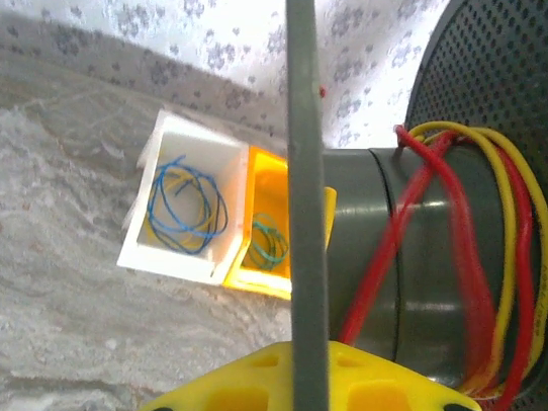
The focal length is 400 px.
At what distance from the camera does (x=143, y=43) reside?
0.52 metres

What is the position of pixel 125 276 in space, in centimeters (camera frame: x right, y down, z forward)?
(-16.7, 8.1, 45.7)

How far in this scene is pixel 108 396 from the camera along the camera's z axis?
39.8cm

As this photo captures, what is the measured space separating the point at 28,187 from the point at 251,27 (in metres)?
0.32

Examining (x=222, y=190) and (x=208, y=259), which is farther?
(x=222, y=190)

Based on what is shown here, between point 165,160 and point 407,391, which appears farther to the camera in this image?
point 165,160

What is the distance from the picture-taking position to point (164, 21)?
0.50 metres

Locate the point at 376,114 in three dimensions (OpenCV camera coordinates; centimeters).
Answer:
(17.9, -15.8, 68.6)

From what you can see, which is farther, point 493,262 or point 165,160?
point 165,160

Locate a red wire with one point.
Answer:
[465, 285]

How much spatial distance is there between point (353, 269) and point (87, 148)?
46.7 cm

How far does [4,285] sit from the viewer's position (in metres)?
0.39

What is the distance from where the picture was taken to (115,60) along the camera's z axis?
0.54m

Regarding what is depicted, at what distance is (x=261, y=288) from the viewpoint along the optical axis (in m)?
0.51

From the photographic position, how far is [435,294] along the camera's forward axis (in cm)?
11.6

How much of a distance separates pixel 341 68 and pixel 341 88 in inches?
1.73

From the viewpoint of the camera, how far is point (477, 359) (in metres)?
0.12

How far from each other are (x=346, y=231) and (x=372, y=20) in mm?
483
